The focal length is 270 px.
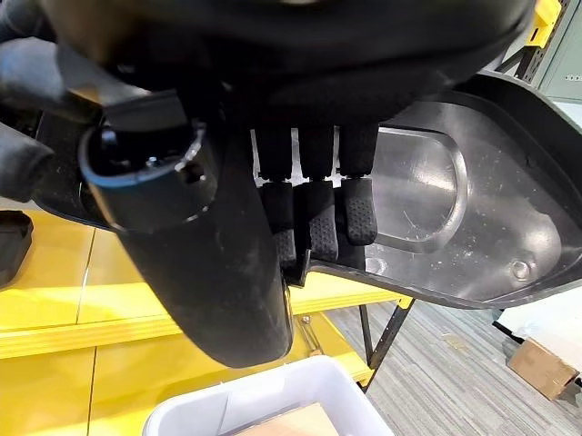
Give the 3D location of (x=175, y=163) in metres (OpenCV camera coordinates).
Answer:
(-0.020, -0.011, 0.047)

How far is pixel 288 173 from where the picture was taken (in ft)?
0.37

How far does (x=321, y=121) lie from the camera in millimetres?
69

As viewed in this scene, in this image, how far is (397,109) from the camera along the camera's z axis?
6.4 cm

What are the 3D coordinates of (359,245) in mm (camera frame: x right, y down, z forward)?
(27, 7, 105)

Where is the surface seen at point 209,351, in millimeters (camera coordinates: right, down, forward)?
(-25, 39, 86)

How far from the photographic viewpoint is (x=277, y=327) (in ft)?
0.28

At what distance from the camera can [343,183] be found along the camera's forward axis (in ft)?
0.37

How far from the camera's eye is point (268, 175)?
11.0 cm

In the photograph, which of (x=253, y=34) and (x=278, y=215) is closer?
(x=253, y=34)

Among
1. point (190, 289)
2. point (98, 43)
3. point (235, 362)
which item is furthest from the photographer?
point (235, 362)

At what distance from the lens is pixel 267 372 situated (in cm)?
61.1

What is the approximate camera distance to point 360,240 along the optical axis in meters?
0.10

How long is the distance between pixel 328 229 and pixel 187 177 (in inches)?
2.46

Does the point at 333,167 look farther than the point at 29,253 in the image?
No

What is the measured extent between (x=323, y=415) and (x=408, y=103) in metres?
0.72

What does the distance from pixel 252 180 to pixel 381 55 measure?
0.04 m

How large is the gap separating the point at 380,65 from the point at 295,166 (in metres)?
0.08

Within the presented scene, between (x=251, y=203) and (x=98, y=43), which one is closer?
(x=98, y=43)

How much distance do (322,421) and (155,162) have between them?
28.34 inches

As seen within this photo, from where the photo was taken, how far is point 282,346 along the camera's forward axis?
3.65 inches

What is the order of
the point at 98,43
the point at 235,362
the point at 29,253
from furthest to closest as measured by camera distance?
the point at 29,253 > the point at 235,362 > the point at 98,43
